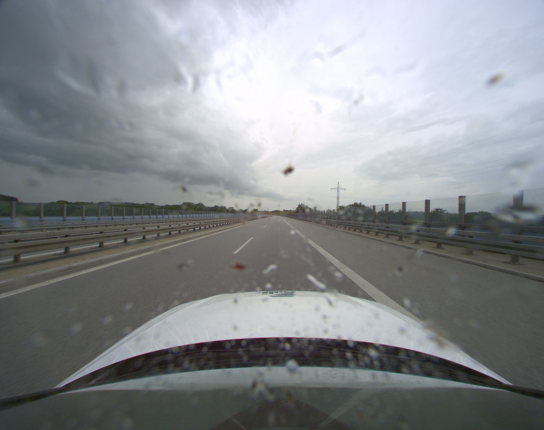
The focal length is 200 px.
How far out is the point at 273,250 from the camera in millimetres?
8874

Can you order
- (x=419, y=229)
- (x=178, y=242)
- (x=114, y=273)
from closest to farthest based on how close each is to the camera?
(x=114, y=273) < (x=419, y=229) < (x=178, y=242)

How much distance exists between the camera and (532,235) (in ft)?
17.6

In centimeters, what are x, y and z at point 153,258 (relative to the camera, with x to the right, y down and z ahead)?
(-451, 161, 750)

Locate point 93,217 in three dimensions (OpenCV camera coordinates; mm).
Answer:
(-21871, 488, 24385)

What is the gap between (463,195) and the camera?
28.6ft

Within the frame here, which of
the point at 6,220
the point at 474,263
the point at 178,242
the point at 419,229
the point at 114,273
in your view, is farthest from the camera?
the point at 6,220

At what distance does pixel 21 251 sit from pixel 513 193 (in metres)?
14.9

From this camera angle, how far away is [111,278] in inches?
199

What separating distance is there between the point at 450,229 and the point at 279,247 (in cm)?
794

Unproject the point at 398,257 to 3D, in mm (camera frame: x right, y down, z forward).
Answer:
(4203, 1492, 6983)

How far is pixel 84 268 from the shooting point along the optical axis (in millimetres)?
6090

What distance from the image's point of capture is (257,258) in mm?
7151

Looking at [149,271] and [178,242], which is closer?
[149,271]

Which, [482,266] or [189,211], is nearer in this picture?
[482,266]

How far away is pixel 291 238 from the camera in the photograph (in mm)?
13052

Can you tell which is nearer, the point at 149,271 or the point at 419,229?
the point at 149,271

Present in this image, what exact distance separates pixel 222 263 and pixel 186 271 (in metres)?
1.18

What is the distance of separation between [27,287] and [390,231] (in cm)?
1406

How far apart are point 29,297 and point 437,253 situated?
11.3 metres

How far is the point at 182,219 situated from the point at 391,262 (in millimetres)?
45293

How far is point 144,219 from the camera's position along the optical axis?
33.7 meters

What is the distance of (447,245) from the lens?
905 cm
